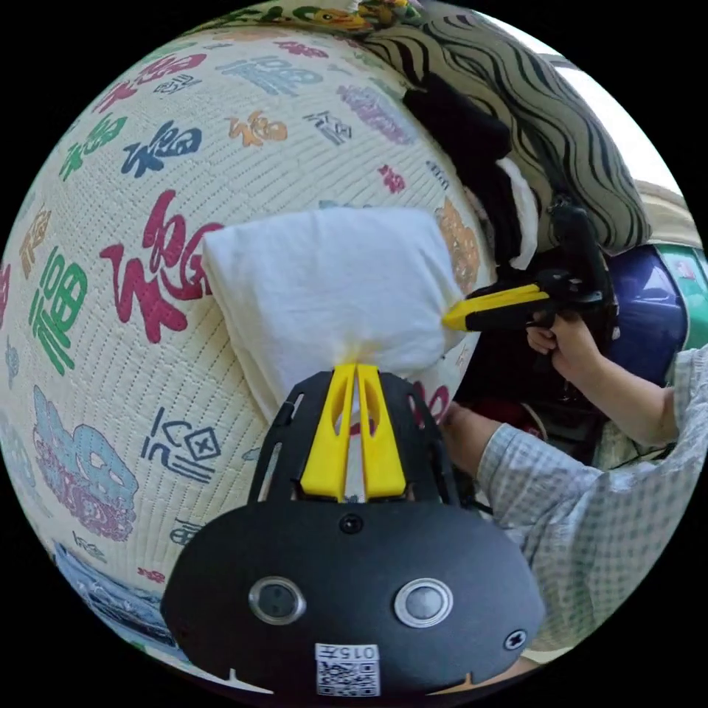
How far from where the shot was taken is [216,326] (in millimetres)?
143

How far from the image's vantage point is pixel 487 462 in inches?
13.28

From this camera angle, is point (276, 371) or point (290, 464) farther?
point (276, 371)

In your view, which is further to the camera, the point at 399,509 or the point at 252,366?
the point at 252,366

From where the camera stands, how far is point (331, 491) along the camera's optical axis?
0.060 meters

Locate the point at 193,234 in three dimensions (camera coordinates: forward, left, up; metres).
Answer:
(0.117, 0.134, 0.104)

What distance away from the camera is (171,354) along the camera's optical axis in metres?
0.124

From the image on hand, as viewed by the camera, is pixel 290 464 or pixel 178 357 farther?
pixel 178 357

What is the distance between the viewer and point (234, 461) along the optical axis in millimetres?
163

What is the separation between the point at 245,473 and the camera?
169 millimetres

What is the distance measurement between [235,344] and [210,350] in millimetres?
26

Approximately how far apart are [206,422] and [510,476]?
1.550 feet

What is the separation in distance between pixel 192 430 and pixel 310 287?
0.512 feet

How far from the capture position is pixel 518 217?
30.0 centimetres

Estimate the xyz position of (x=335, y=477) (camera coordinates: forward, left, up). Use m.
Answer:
(0.064, 0.007, -0.039)

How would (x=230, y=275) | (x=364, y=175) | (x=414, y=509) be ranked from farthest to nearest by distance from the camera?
(x=364, y=175), (x=230, y=275), (x=414, y=509)

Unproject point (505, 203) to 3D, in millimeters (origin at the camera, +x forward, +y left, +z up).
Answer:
(299, -323, 344)

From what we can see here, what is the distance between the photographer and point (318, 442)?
7.5cm

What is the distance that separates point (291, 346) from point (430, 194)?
0.358 m

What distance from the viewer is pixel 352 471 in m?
0.241

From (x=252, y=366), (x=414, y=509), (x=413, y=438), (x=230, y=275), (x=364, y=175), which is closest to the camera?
(x=414, y=509)

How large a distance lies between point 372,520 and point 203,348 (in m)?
0.168

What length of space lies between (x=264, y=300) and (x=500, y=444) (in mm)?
451
